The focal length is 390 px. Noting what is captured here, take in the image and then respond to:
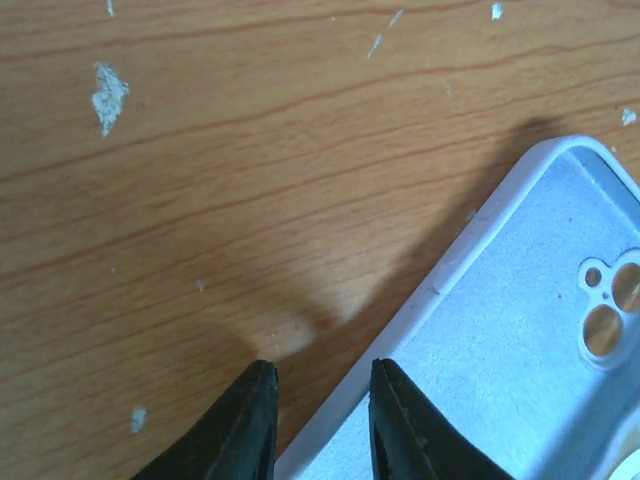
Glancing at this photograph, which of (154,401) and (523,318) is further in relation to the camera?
(523,318)

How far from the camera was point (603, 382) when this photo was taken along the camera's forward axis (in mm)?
131

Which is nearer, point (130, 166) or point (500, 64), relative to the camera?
point (130, 166)

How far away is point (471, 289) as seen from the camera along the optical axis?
11.0 centimetres

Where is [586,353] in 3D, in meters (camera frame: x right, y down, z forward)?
(0.089, 0.037, 0.128)

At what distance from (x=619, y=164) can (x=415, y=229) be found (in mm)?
67

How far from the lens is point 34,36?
2.96 inches

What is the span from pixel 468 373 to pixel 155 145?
0.10 meters

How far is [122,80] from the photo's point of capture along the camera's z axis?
8.0cm

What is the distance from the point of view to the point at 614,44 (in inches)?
4.69

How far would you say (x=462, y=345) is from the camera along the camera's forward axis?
112 mm

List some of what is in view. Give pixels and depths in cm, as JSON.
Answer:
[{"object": "case", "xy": [520, 330], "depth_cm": 11.8}]

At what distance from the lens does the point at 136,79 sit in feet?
0.27

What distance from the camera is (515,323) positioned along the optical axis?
117 mm

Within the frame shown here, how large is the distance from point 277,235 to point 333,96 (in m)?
0.04

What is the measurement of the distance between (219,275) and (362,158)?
0.149 ft

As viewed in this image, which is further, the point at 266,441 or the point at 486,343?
the point at 486,343

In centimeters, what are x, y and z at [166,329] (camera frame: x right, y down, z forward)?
(-3.4, 2.0, 8.9)
